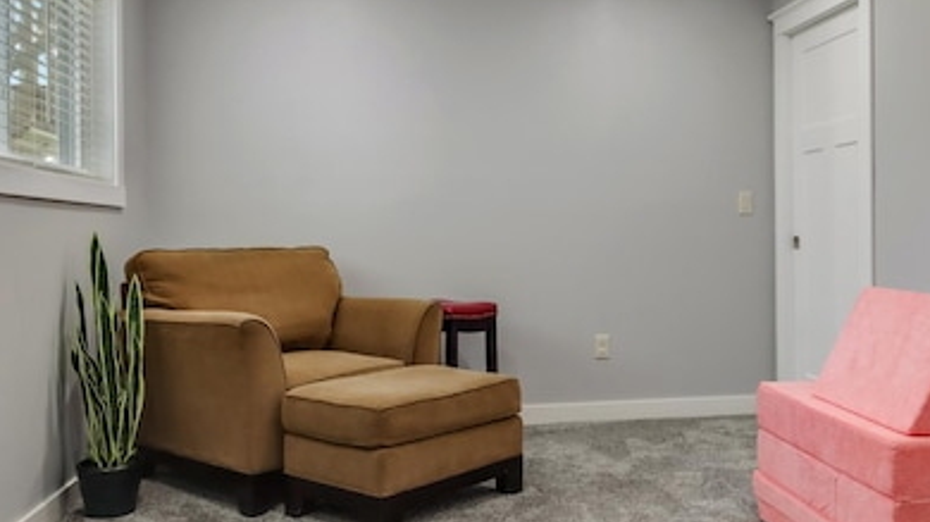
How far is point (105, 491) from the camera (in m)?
2.637
